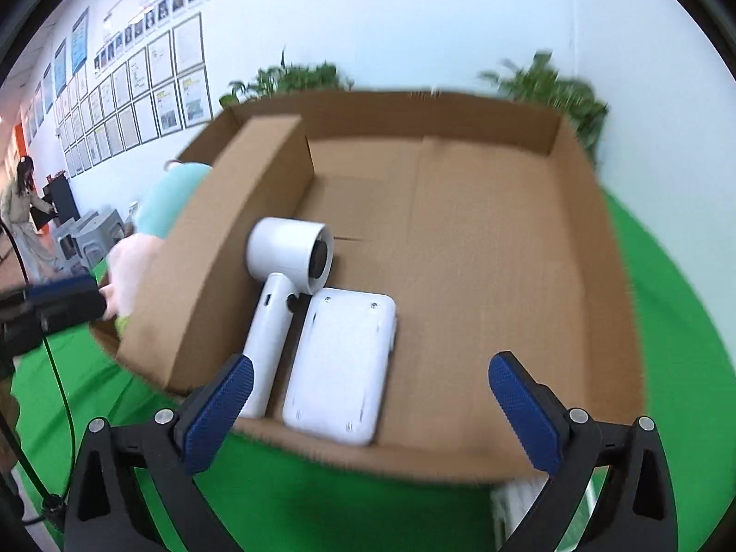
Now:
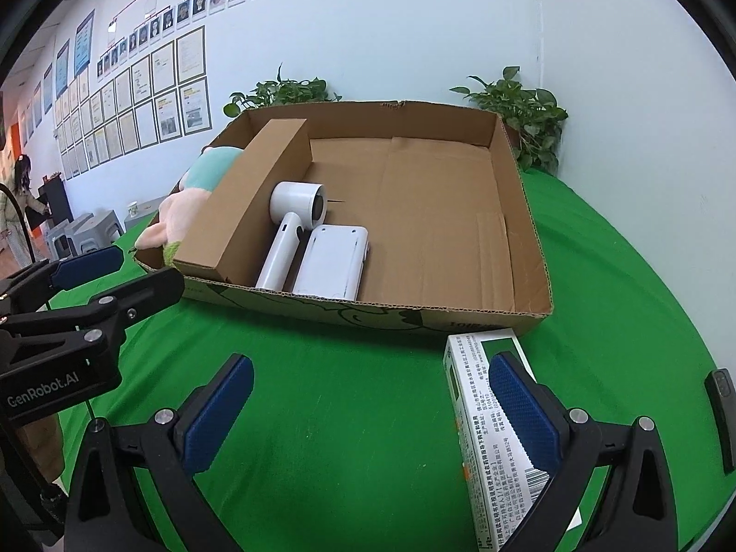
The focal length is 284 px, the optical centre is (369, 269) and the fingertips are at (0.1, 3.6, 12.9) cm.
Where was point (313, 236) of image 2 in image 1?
[312, 310]
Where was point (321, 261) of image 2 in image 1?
[325, 359]
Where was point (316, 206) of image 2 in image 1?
[316, 257]
